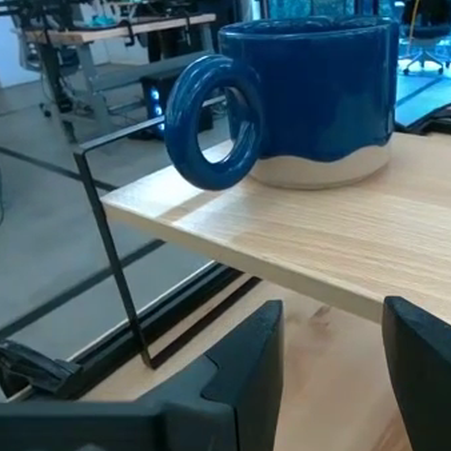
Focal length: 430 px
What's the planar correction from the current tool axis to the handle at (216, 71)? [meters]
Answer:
left: 0.047 meters; up: 0.062 meters
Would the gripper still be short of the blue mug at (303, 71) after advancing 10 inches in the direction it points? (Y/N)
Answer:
N
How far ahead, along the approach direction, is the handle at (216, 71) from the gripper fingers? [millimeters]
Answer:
about 132 millimeters
